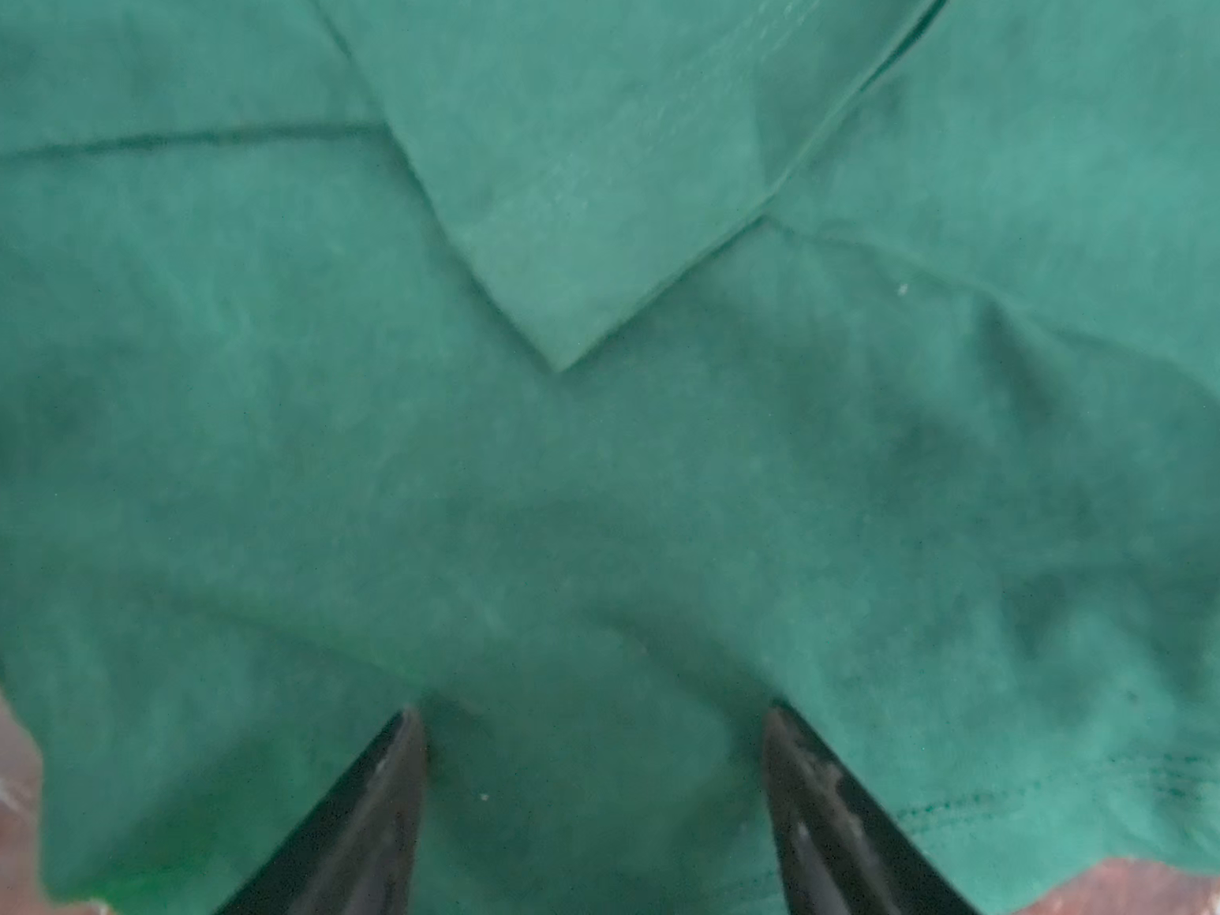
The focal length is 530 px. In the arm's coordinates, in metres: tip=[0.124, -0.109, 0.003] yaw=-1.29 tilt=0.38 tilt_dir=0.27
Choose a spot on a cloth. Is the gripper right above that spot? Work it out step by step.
Cloth: pixel (226, 466)
Where the gripper would land: (590, 746)
Offset right in the picture ≈ -0.061 m
Offset up in the picture ≈ 0.047 m
Picture right, in the arm's axes = (cos(yaw), sin(yaw)) = (cos(-1.29), sin(-1.29)) = (0.277, -0.961)
Picture up, in the arm's axes = (-sin(yaw), cos(yaw)) = (0.961, 0.277)
Move = offset right × picture right + offset up × picture up = -0.061 × (0.277, -0.961) + 0.047 × (0.961, 0.277) = (0.028, 0.072) m
New position = tip + move = (0.124, -0.109) + (0.028, 0.072) = (0.152, -0.037) m
Length of the move = √(0.028² + 0.072²) = 0.077 m
Lined up (within 0.02 m)? 0.077 ≥ 0.02, so no
